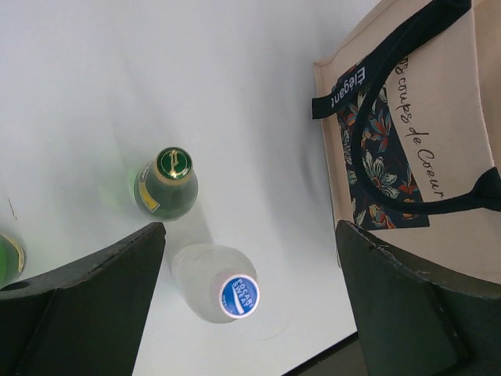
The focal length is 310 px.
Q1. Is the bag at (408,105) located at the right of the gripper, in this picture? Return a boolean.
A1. True

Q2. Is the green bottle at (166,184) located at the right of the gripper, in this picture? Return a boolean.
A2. False

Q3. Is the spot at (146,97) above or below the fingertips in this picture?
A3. Above.

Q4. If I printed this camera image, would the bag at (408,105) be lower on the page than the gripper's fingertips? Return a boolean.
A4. False.

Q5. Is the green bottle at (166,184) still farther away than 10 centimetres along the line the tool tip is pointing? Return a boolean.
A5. False

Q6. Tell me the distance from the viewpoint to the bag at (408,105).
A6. 31.6 centimetres.

